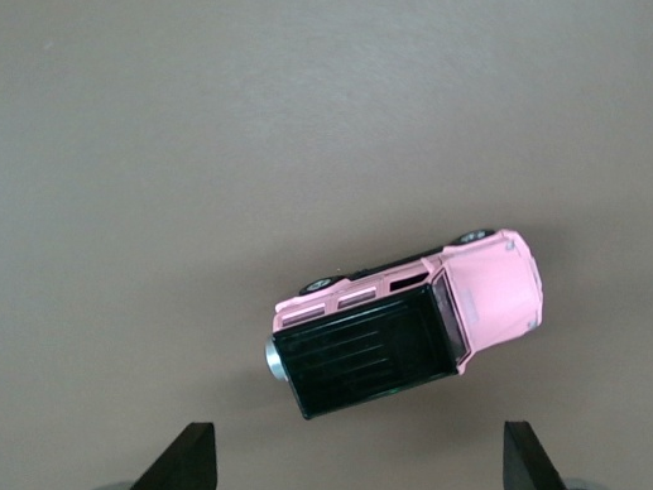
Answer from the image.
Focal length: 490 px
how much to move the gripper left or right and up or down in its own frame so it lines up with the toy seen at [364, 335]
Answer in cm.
It's 0.1 centimetres left and 2.0 centimetres up.

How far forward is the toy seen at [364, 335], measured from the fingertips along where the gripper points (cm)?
About 4.6 centimetres, forward only.

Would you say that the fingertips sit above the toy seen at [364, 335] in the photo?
No.

